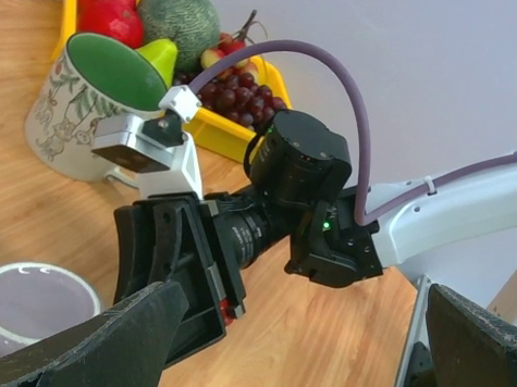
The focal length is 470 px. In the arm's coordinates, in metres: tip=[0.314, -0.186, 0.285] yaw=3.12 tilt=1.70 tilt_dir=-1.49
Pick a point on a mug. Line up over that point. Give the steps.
Mug: at (102, 83)
Spot straight below the gripper: below the picture
Error right in the picture ≈ -0.101 m
Error up in the picture ≈ 0.325 m
Picture right, in the arm's axes = (cos(yaw), sin(yaw)) = (cos(3.12), sin(3.12)) = (-1.000, 0.022)
Picture up, in the arm's axes = (-sin(yaw), cos(yaw)) = (-0.022, -1.000)
Move = error right × picture right + error up × picture up = -0.101 × (-1.000, 0.022) + 0.325 × (-0.022, -1.000) = (0.094, -0.327) m
Goal = tip + move = (0.314, -0.186) + (0.094, -0.327) = (0.408, -0.513) m
Length of the move = √(0.094² + (-0.327)²) = 0.340 m
Already lined up (within 0.02 m)? 0.340 ≥ 0.02, so no
